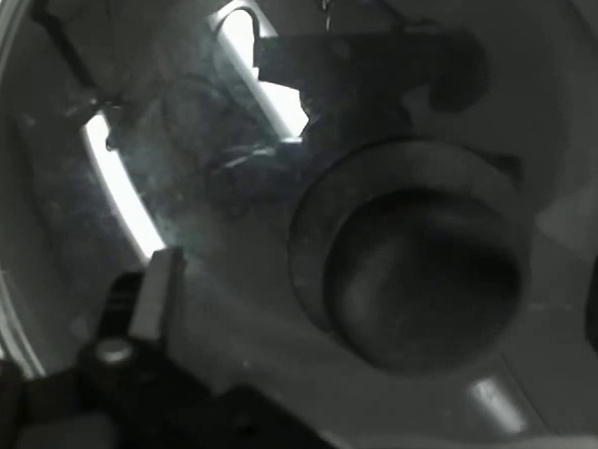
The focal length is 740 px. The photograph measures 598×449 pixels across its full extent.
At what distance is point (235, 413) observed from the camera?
9.4 cm

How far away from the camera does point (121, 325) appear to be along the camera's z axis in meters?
0.129

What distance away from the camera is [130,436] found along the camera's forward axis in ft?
0.338

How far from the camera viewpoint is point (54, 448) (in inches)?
4.30

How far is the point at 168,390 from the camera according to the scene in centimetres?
10.5

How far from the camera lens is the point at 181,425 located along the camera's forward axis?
0.092 meters
